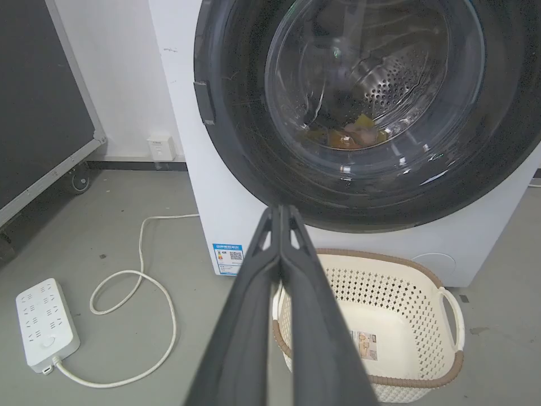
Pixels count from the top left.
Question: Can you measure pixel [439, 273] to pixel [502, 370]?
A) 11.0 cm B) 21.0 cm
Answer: B

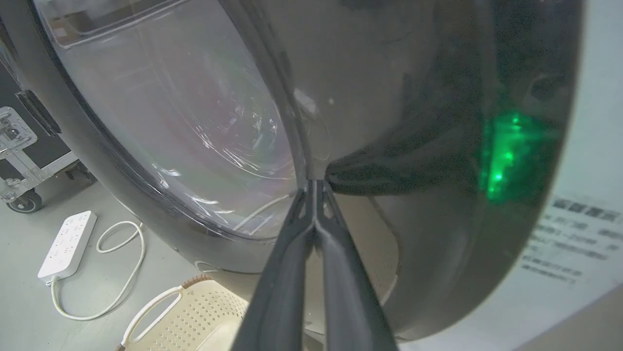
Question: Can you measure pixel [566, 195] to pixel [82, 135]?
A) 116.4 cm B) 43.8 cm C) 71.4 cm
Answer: B

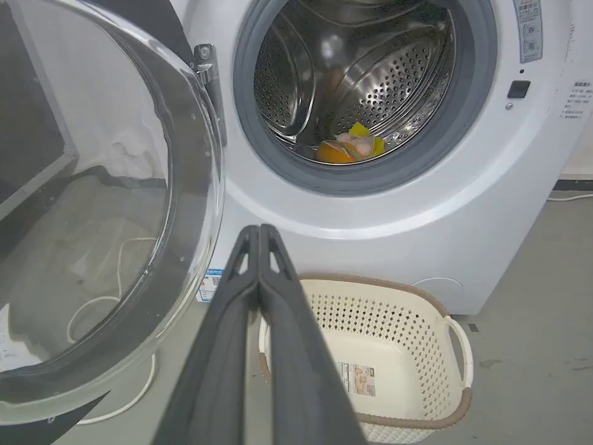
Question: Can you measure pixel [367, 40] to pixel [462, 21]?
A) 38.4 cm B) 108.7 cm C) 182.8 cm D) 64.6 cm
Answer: A

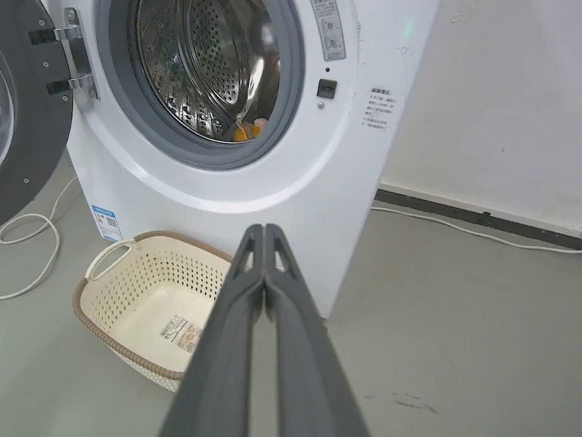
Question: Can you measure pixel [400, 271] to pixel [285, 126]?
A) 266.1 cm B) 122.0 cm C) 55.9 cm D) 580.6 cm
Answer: C

